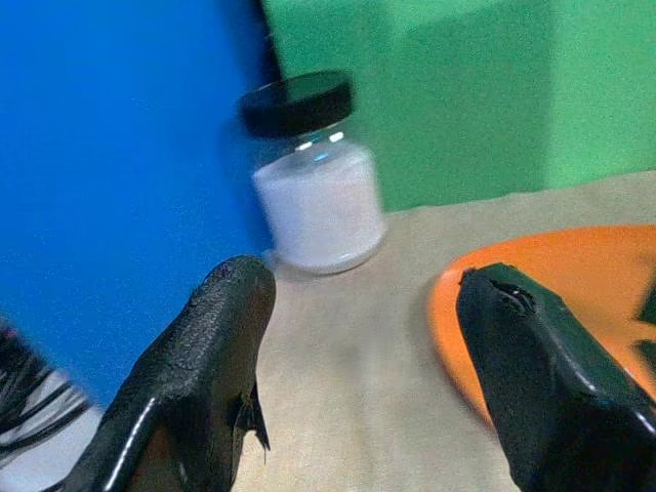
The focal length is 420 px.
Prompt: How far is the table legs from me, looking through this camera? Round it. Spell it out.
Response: Table legs not found

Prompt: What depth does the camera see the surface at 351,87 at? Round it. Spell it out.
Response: Thirty-one centimetres

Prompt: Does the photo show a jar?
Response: Yes

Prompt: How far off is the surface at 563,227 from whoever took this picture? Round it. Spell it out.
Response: Thirty-six centimetres

